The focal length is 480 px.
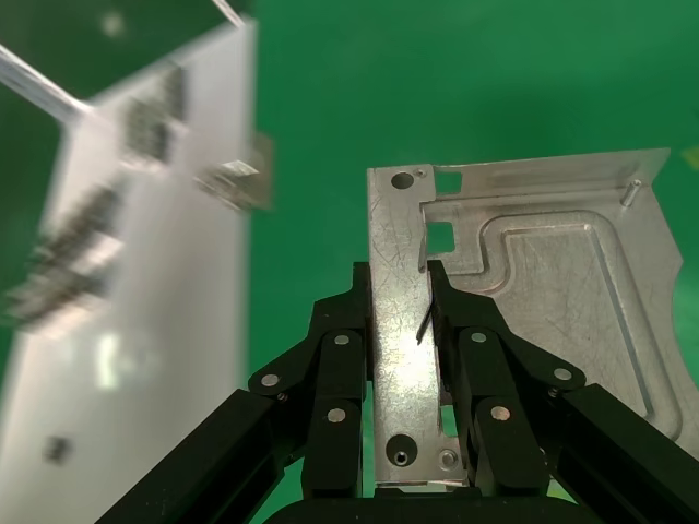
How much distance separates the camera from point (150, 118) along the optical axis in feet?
1.740

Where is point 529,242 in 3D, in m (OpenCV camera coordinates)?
(0.074, -0.008, 0.193)

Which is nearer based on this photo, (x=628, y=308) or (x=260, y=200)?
(x=628, y=308)

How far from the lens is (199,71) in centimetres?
52.4

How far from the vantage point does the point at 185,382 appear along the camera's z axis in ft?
1.226

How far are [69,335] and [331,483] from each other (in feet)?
1.500

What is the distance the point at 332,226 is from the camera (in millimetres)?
366

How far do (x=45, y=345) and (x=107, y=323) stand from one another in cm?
8.2

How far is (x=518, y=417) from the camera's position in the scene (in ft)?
0.299

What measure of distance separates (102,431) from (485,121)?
0.390 metres

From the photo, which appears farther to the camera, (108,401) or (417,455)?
(108,401)

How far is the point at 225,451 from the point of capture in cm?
8.9

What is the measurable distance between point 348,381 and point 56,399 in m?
0.429

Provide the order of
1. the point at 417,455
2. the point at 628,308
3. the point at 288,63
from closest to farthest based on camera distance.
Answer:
the point at 417,455 < the point at 628,308 < the point at 288,63

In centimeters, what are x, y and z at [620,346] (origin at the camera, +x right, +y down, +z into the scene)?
(9.8, 3.1, 16.7)

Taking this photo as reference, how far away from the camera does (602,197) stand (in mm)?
197

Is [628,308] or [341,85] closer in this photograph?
[628,308]

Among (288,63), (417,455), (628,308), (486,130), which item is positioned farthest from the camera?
(288,63)

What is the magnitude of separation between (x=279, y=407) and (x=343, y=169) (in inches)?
11.76

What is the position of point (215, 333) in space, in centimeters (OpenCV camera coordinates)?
(-10.5, 5.7, 37.9)

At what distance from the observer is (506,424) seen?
90 mm

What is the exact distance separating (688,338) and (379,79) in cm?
29.6

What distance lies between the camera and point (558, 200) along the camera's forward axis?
7.85 inches
